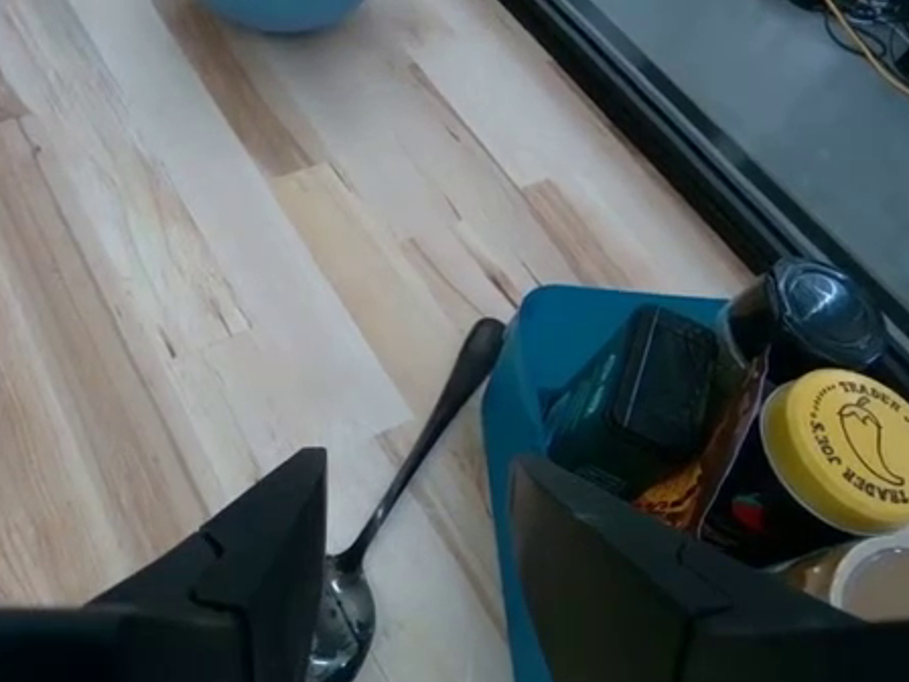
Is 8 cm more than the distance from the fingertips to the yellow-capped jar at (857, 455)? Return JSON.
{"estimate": false}
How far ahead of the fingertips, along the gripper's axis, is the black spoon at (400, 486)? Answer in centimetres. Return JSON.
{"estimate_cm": 14.3}
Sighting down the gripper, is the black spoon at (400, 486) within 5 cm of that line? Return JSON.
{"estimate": false}
